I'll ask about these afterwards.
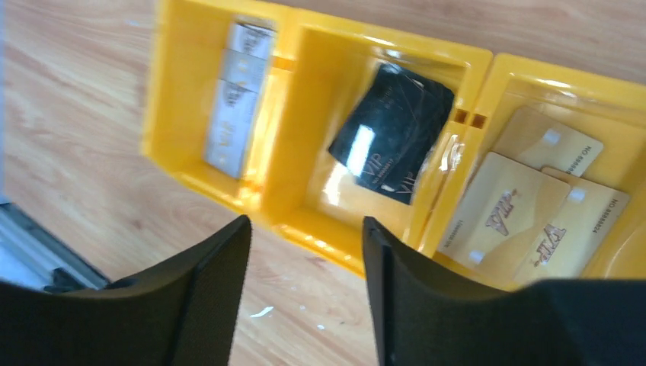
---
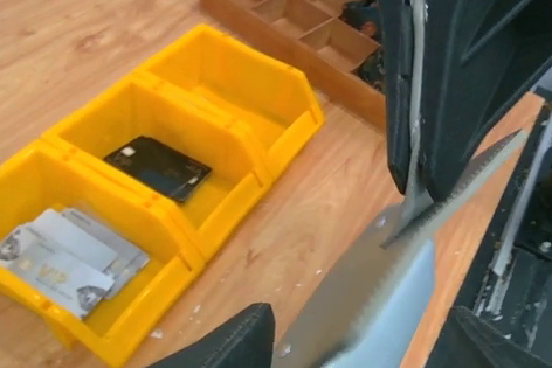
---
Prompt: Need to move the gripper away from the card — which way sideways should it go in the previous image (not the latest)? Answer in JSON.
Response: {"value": "left"}

